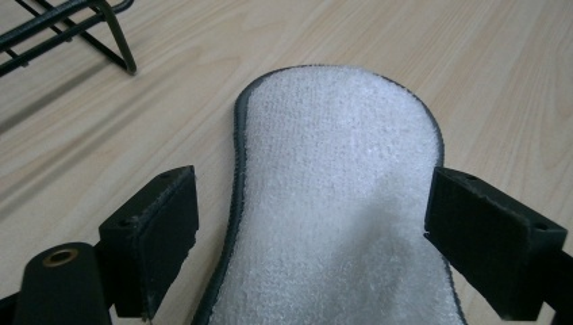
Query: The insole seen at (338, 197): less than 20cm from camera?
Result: Yes.
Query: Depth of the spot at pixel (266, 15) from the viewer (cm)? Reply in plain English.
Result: The depth of the spot at pixel (266, 15) is 18.3cm.
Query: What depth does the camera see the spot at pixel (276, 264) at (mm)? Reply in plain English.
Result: Seen from the camera, the spot at pixel (276, 264) lies at a depth of 103mm.
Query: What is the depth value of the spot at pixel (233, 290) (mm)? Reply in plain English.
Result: Along the camera's viewing axis, the spot at pixel (233, 290) is 100mm out.
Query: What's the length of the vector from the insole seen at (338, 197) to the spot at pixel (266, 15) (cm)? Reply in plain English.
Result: The 3D distance between the insole seen at (338, 197) and the spot at pixel (266, 15) comes to 12.9cm.
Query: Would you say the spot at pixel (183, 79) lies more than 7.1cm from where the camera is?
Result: Yes.
